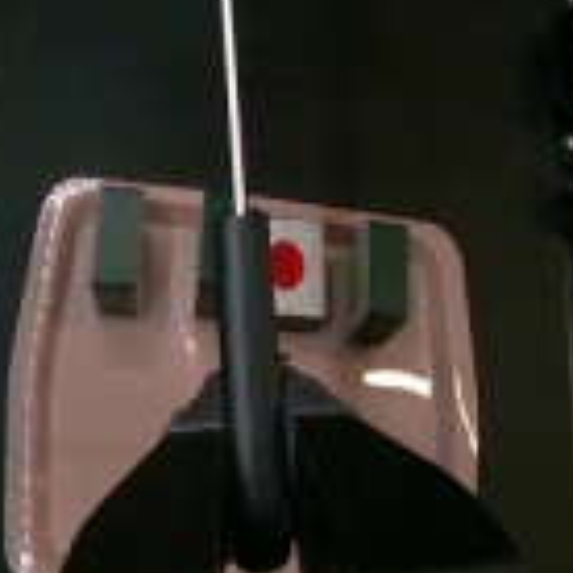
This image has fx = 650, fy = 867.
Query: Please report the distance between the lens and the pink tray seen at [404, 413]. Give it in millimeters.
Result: About 318 millimeters from the camera.
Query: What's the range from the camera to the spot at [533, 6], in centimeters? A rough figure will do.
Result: I'd say 38 centimeters.
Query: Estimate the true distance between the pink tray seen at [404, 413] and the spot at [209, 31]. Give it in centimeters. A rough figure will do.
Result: That's roughly 18 centimeters.
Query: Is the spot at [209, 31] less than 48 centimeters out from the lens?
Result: yep
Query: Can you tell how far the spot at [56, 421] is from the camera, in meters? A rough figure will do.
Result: The depth is 0.29 meters.
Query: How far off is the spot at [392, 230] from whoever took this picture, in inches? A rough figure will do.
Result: Close to 12 inches.
